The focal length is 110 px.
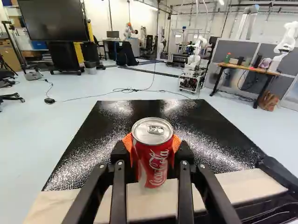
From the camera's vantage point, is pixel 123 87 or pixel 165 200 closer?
pixel 165 200

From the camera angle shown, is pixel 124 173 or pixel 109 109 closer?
pixel 124 173

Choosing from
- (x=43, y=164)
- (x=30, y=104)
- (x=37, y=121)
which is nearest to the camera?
(x=43, y=164)

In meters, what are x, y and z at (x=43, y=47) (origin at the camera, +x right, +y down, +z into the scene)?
(-3.695, -2.331, 3.583)

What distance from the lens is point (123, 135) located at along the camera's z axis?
0.301 m

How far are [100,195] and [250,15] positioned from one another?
3957mm

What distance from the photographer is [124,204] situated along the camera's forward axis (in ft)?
0.283

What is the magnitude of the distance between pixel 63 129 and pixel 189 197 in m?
1.820

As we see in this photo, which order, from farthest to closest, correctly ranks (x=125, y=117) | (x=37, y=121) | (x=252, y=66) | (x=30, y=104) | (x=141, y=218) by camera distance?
(x=252, y=66), (x=30, y=104), (x=37, y=121), (x=125, y=117), (x=141, y=218)

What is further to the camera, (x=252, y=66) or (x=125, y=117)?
(x=252, y=66)

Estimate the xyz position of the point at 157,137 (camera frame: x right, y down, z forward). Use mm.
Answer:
(4, 26, 141)

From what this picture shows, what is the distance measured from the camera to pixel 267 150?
1360 millimetres

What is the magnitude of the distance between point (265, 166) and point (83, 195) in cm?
32.2

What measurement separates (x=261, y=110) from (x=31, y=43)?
6.686 metres

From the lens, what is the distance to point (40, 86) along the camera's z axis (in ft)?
8.612

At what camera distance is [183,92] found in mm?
2852

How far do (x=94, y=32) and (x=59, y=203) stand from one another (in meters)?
7.207

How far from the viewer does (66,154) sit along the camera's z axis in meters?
0.238

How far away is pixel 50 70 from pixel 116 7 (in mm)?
4509

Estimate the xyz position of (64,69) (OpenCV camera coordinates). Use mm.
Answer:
(-2771, -1487, 3414)

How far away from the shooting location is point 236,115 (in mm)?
2041

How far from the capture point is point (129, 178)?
0.702 ft

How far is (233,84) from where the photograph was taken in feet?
9.759
